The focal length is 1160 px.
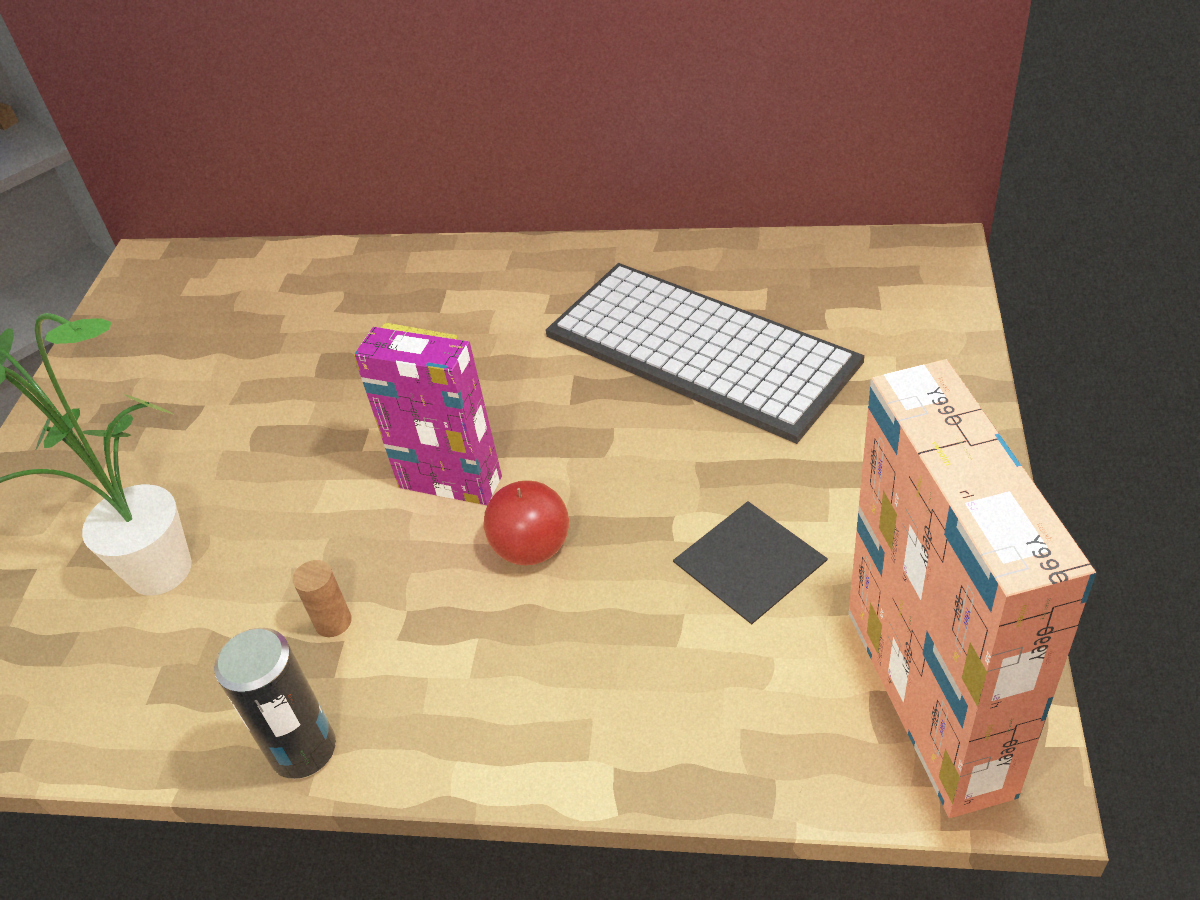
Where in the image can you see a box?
(960, 585)

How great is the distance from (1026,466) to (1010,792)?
13.00 inches

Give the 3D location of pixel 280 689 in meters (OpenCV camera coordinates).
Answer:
(-0.224, 0.168, 0.812)

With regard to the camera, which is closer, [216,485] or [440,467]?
[440,467]

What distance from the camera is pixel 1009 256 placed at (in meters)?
2.182

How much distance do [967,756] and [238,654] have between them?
501mm

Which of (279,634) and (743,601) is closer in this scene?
(279,634)

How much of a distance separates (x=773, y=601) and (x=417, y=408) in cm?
34.3

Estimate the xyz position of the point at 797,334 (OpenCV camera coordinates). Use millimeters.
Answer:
(198, -116, 1160)

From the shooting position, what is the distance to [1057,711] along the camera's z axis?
0.868 meters

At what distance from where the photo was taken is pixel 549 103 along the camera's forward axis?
1.230m

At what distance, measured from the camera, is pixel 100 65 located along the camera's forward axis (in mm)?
1255

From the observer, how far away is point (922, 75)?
3.815ft

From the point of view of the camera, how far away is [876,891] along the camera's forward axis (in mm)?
1391

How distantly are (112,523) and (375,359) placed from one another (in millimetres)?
274

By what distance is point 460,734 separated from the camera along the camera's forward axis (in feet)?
2.969

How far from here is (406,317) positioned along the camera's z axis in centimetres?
126.9

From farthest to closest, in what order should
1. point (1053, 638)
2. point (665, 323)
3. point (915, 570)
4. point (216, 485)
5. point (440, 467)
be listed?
point (665, 323) → point (216, 485) → point (440, 467) → point (915, 570) → point (1053, 638)

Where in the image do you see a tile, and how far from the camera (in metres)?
[750, 561], 0.989 metres
